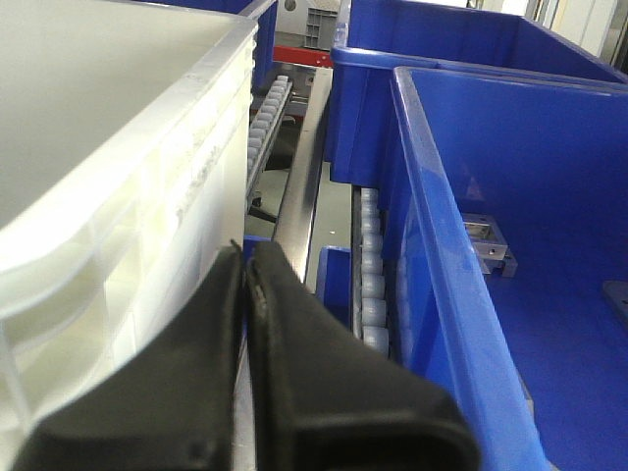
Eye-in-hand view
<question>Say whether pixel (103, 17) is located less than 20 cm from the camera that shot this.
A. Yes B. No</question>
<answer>B. No</answer>
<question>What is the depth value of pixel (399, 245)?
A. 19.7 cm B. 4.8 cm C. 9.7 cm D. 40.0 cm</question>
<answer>D. 40.0 cm</answer>
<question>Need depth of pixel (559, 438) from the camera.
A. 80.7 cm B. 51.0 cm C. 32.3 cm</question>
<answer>C. 32.3 cm</answer>
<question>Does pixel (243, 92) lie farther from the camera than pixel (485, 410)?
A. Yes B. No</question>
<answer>A. Yes</answer>
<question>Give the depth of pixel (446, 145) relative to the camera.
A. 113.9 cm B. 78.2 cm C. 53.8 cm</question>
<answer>C. 53.8 cm</answer>
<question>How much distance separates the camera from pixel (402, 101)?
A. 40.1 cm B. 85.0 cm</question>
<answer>A. 40.1 cm</answer>
